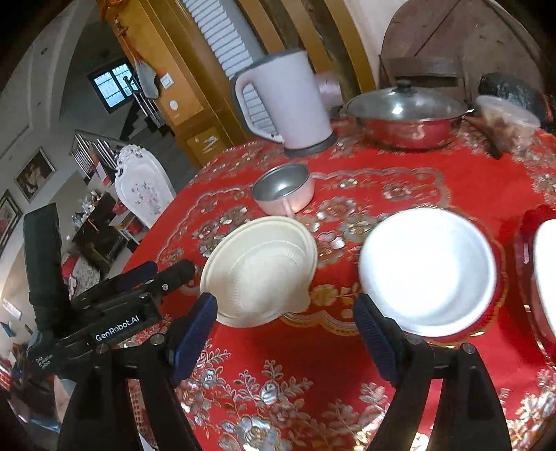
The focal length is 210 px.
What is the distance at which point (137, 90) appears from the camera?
250.0 centimetres

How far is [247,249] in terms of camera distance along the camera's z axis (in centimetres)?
29.9

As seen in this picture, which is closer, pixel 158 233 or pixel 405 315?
pixel 405 315

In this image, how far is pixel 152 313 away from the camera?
109 mm

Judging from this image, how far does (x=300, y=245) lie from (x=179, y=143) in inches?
53.37

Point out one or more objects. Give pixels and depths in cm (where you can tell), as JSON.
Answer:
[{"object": "red plate", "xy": [497, 294]}, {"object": "white bowl", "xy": [427, 270], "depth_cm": 18.8}]

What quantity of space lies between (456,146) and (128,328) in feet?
1.77

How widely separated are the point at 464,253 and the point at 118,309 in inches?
11.32

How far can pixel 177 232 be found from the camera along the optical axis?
47.1 cm

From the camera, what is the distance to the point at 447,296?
0.16 m

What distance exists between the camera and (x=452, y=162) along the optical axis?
272 mm

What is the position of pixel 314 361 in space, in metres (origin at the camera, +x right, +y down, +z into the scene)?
(0.030, 0.120, 0.184)

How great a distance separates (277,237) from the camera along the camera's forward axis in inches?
11.12

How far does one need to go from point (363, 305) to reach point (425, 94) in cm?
52.0

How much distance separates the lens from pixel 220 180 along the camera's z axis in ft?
1.86

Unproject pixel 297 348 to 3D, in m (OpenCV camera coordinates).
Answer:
(0.015, 0.113, 0.199)

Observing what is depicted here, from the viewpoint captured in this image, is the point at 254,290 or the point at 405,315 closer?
the point at 405,315

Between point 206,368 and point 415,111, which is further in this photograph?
point 415,111
